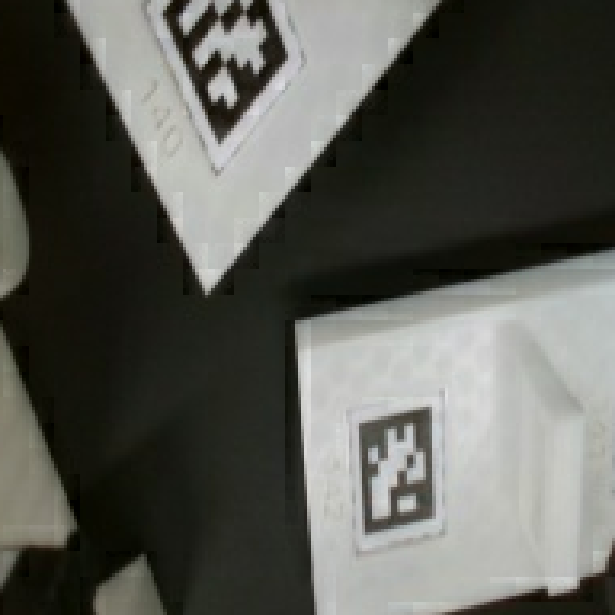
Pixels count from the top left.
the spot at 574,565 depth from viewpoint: 13 cm
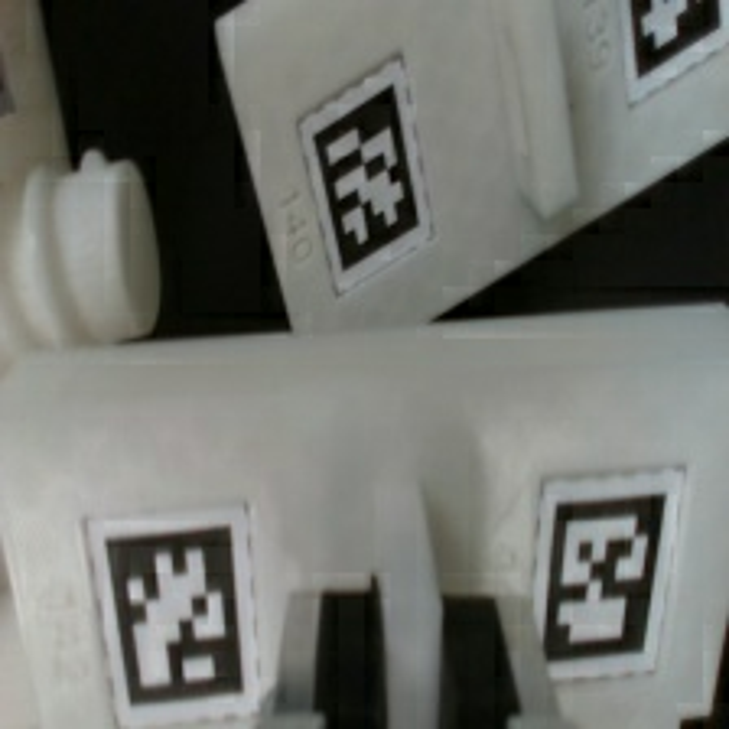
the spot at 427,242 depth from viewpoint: 13 cm
